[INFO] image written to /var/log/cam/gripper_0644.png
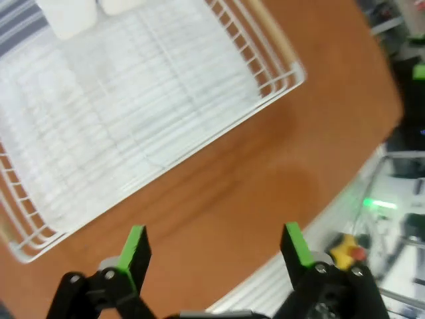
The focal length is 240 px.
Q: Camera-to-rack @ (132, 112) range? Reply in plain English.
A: The distance between the camera and the rack @ (132, 112) comes out to 0.358 meters.
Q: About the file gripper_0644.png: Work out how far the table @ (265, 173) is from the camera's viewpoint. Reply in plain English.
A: The table @ (265, 173) sits 0.442 meters from the camera.
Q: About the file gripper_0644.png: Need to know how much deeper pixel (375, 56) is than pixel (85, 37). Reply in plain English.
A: Pixel (375, 56) sits deeper in the scene than pixel (85, 37), by 0.286 meters.
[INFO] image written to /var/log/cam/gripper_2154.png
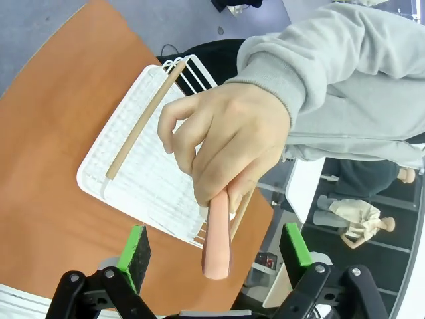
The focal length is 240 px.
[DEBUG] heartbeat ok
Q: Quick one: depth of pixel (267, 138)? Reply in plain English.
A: Looking through the camera, pixel (267, 138) is about 0.195 meters away.
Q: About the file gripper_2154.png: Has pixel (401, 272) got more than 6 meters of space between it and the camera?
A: No
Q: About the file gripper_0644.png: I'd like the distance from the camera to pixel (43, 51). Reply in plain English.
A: Seen from the camera, pixel (43, 51) lies at a depth of 0.302 meters.
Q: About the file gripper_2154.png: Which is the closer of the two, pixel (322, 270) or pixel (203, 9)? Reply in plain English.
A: Looking at pixel (322, 270) and pixel (203, 9), what sits nearer the lens is pixel (322, 270).
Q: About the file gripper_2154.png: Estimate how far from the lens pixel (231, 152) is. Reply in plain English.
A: In camera coordinates, pixel (231, 152) has a depth of 0.190 meters.
